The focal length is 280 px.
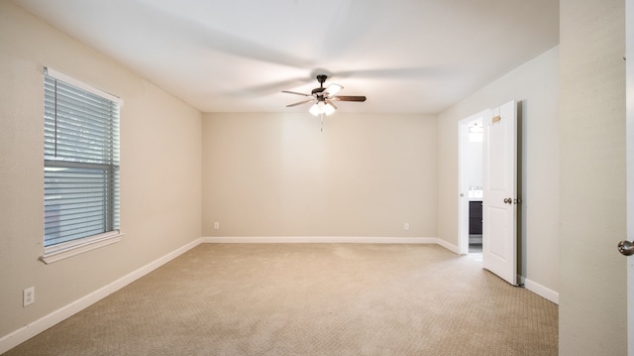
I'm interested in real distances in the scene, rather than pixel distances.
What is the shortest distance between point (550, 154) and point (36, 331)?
4.72m

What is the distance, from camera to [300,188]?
524 cm

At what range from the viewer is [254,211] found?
17.1 ft

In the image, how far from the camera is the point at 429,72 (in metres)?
3.21

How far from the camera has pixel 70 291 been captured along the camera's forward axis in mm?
2436

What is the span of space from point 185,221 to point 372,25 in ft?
13.4

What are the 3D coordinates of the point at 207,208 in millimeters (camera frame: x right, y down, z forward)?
(-2074, 582, 5230)

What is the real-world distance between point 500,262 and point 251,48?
3.68 meters

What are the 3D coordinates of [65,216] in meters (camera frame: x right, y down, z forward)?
(-2.20, 0.34, 2.42)

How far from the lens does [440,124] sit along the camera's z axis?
201 inches

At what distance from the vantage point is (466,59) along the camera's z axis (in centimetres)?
287

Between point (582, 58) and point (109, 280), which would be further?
point (109, 280)

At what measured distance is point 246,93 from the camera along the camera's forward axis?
13.2 feet

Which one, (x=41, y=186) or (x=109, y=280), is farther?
(x=109, y=280)

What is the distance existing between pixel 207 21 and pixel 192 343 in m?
2.44

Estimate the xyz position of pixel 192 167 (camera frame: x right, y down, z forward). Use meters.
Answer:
(-2.18, -0.19, 4.85)

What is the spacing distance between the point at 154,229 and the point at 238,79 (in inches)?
89.3

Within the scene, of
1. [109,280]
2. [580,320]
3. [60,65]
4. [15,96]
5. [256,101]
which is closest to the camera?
[580,320]

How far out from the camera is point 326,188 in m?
5.23

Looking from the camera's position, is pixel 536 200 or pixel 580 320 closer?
pixel 580 320

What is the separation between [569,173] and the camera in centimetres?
143

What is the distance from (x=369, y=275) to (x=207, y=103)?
12.0 ft

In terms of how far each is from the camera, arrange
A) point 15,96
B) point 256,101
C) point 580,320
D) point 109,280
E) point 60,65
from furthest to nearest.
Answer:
1. point 256,101
2. point 109,280
3. point 60,65
4. point 15,96
5. point 580,320
